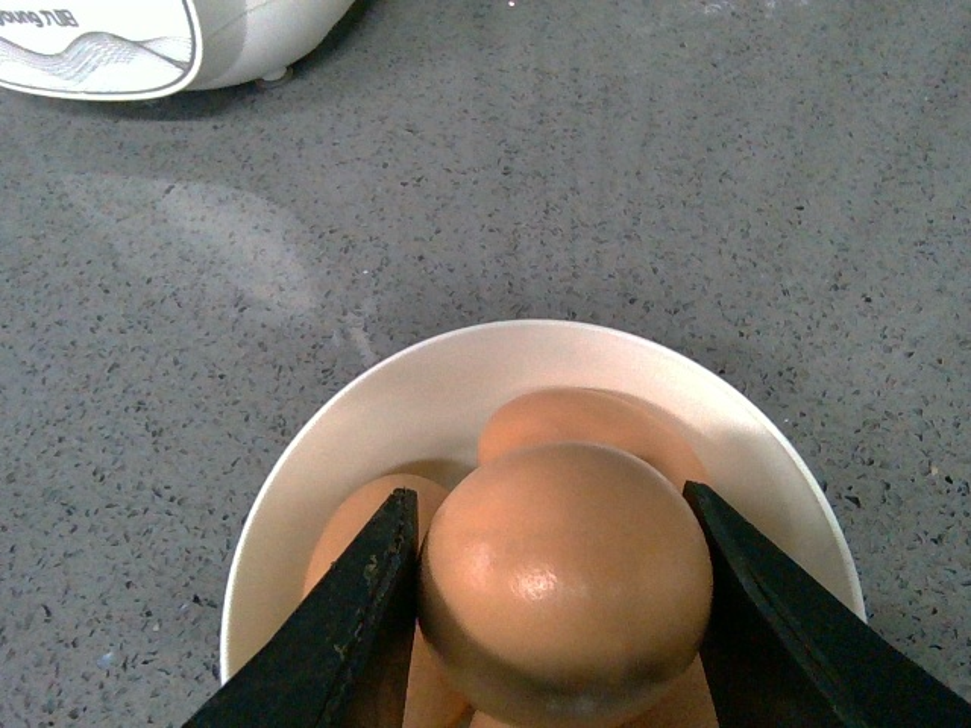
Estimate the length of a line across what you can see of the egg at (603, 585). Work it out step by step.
Physical size ≈ 3.9 cm
Opposite edges: (419, 585), (710, 585)
Size in pixels = 710 − 419 = 291 px
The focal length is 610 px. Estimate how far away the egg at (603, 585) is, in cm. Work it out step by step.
Distance from the camera = focal length × physical size / size in pixels = 610 × 3.9 / 291 = 8.2 cm
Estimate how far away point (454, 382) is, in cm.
14.2
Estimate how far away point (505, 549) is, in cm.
7.8
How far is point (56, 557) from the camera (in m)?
0.173
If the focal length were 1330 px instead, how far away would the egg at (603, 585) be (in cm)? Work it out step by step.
Distance from the camera = focal length × physical size / size in pixels = 1330 × 3.9 / 291 = 17.8 cm
